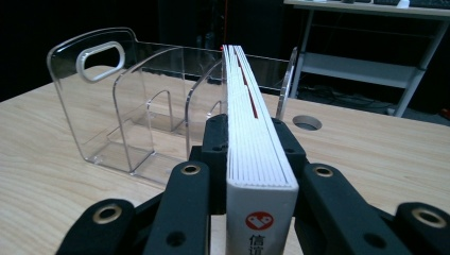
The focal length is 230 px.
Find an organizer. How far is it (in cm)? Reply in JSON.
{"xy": [139, 88], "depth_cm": 26.0}
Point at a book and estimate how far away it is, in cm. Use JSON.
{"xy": [261, 182], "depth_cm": 6.3}
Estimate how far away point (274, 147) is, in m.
0.077
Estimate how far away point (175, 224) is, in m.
0.053
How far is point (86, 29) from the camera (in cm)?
120.3
